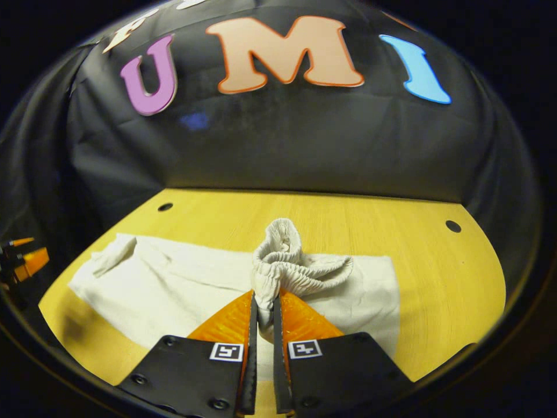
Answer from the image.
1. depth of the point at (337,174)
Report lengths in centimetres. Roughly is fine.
49 cm.
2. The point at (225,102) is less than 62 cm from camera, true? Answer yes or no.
Yes.
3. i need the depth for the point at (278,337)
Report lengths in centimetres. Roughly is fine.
The depth is 8 cm.
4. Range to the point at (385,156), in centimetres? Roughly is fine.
Close to 42 cm.
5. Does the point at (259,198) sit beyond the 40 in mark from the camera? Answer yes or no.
No.
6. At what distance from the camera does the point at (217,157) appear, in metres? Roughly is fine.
The point at (217,157) sits about 0.51 m away.
